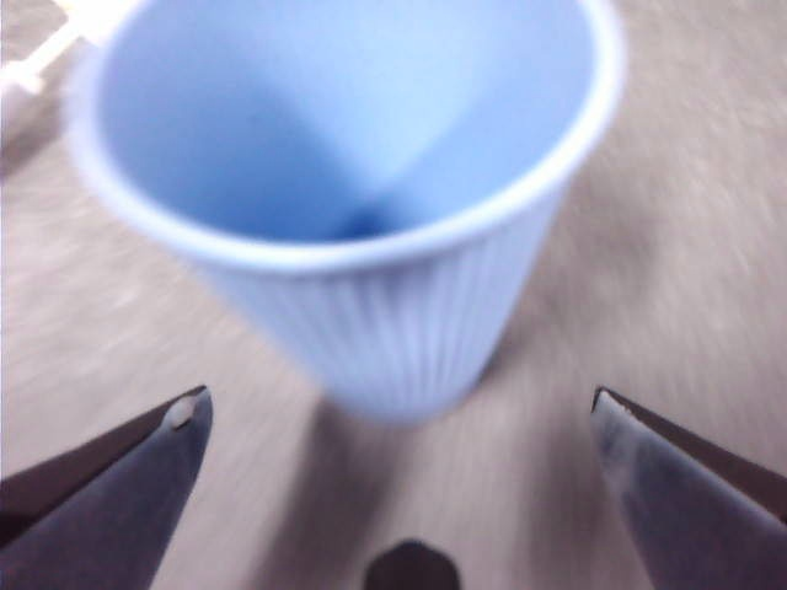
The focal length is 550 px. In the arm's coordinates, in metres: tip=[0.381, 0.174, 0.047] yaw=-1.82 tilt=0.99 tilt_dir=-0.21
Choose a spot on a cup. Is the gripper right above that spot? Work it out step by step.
Cup: pixel (357, 197)
Going straight down, the gripper lands at: (402, 400)
Gap right in the image ~ -0.012 m
Gap up in the image ~ 0.047 m
Image right, in the arm's axes = (cos(yaw), sin(yaw)) = (cos(-1.82), sin(-1.82)) = (-0.247, -0.969)
Image up, in the arm's axes = (-sin(yaw), cos(yaw)) = (0.969, -0.247)
Move = gap right * image right + gap up * image up = -0.012 * (-0.247, -0.969) + 0.047 * (0.969, -0.247) = (0.049, 0.000) m
Goal = tip + move = (0.381, 0.174) + (0.049, 0.000) = (0.430, 0.174) m
Length of the move = sqrt(0.049**2 + 0.000**2) = 0.049 m
Lined up (within 0.02 m)? 0.049 >= 0.02, so no
